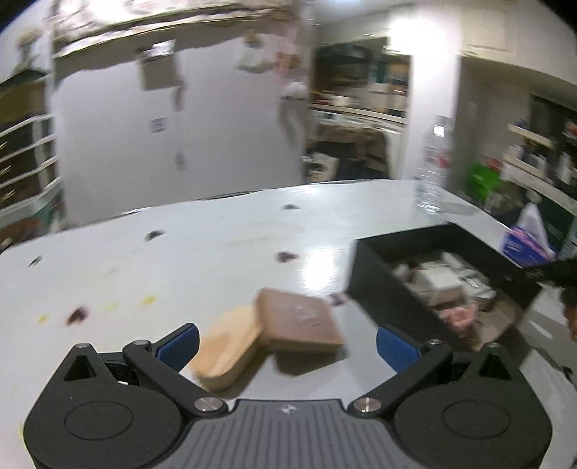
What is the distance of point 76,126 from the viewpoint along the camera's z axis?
70.6 centimetres

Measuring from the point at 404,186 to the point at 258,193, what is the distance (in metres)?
0.402

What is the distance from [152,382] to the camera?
0.068 meters

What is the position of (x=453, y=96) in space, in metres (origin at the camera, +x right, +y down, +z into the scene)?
(1.081, -1.087, 1.258)

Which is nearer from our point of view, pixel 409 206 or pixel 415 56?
pixel 409 206

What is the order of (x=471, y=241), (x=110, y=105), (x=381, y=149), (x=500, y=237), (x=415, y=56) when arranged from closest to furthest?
(x=471, y=241) < (x=500, y=237) < (x=110, y=105) < (x=381, y=149) < (x=415, y=56)

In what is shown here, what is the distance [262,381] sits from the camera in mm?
210

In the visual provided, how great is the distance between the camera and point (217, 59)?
809 millimetres

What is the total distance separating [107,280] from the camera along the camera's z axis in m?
0.300

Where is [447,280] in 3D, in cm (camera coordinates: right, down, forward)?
(19.4, 2.1, 28.6)

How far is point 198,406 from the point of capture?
5.9 cm

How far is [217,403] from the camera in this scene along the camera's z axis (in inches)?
2.40

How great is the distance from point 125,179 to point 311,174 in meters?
0.841

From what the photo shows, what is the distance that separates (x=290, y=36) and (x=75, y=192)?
3.643 feet

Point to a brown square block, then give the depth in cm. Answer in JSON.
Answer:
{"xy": [299, 321], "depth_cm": 23.0}

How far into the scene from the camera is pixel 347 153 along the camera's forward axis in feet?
3.860

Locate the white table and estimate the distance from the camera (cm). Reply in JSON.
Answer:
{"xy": [180, 252], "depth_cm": 36.1}

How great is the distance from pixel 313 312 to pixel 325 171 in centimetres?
105.6

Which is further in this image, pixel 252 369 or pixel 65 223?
pixel 65 223
